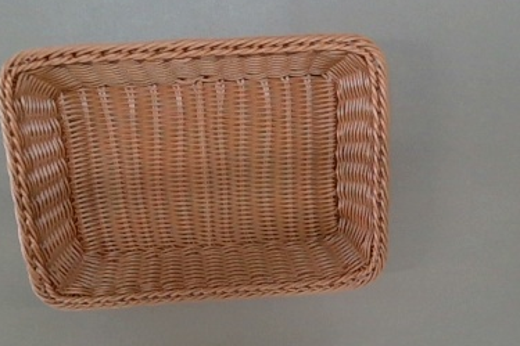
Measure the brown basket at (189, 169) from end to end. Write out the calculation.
Physical size ≈ 34.0 cm
Endpoints: (12, 181), (386, 156)
Size in pixels = sqrt((386 - 12)^2 + (181 - 156)^2) = 375 px
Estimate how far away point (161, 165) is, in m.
0.543
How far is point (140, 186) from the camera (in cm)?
54.7
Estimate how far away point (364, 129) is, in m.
0.510
